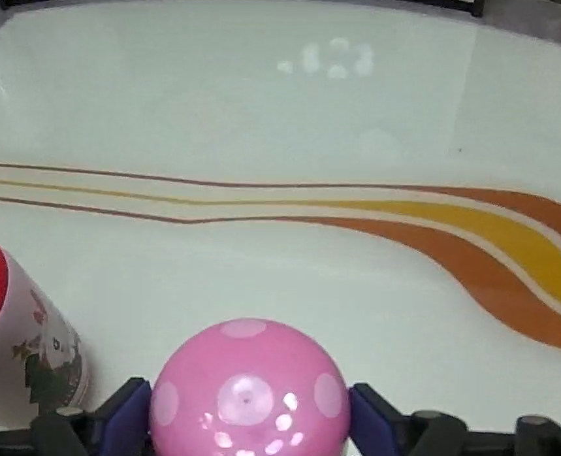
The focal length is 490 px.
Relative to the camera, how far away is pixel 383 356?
315mm

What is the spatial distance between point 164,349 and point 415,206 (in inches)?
9.72

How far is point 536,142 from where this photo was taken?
51.1cm

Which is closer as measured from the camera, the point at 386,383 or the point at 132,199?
the point at 386,383

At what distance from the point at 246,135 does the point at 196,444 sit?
1.305 feet

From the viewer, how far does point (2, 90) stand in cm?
55.2

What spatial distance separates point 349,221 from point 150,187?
0.577ft

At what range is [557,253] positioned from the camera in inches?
15.39

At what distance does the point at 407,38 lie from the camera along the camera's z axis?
674mm

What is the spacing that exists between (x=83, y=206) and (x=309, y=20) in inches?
18.55

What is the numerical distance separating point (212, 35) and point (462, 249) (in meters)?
0.46

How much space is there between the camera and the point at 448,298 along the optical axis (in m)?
0.35

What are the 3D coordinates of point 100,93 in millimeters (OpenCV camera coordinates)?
(-211, -165, 533)

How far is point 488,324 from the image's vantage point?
336mm

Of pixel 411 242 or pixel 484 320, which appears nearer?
pixel 484 320

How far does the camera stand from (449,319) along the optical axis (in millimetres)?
338

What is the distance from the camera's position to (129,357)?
30.5 cm

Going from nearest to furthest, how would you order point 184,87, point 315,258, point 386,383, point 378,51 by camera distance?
point 386,383
point 315,258
point 184,87
point 378,51

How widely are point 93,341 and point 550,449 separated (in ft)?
0.99

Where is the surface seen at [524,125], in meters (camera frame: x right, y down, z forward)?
(0.301, -0.133, 0.535)

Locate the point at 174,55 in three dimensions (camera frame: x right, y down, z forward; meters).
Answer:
(-0.135, -0.231, 0.600)

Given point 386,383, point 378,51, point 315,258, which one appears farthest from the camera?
point 378,51

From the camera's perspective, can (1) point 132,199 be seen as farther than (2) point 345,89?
No
